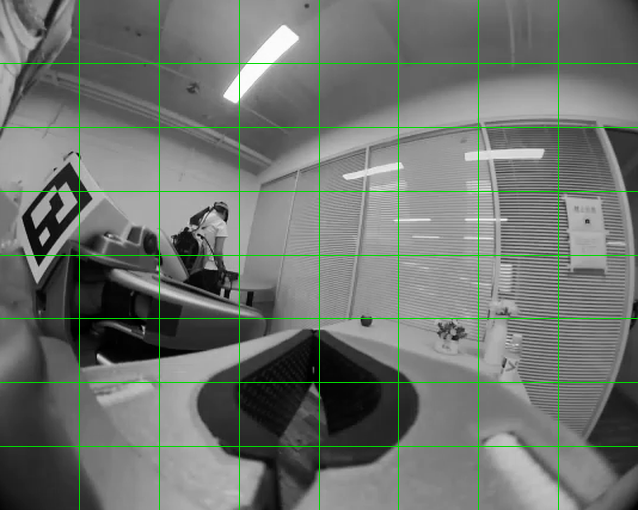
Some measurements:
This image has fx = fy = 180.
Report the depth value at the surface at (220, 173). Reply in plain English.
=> Maybe 2.78 m.
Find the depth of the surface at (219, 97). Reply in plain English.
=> 2.06 m, roughly.
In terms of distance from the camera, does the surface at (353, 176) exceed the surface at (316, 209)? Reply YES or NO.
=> NO
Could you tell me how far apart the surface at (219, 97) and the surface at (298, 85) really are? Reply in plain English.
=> ~1.32 m
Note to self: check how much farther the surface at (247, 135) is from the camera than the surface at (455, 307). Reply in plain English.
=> Around 1.73 m, I think.
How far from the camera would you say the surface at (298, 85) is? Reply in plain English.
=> It's 2.08 m away.
